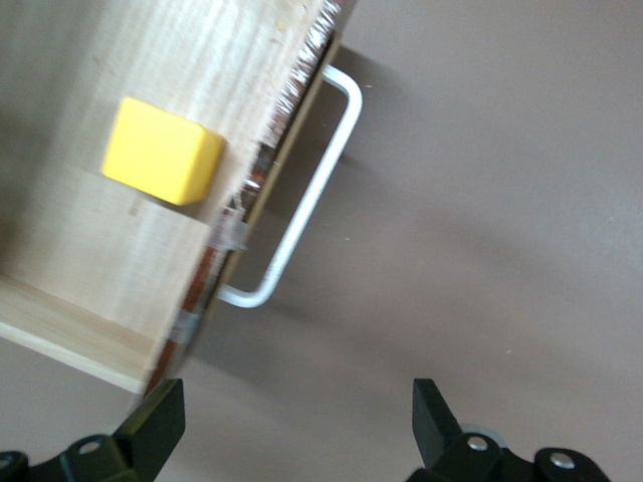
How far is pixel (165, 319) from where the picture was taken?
30.0 cm
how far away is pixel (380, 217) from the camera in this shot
39.7 cm
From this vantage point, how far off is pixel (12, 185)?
28.4 cm
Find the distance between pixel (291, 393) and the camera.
42.9 cm
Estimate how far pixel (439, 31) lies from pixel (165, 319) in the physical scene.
35.7 cm
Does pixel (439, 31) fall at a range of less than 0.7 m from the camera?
yes
